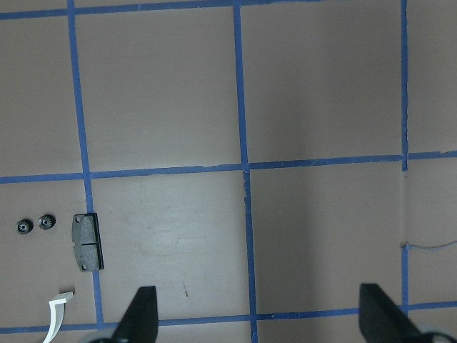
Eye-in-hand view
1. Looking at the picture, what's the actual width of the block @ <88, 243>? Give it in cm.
4.1 centimeters
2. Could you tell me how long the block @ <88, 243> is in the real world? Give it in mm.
90 millimeters
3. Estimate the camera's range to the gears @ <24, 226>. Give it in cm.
49.9 centimeters
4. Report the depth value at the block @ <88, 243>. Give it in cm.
49.8 centimeters
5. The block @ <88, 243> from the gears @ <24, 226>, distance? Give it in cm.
10.0 centimeters
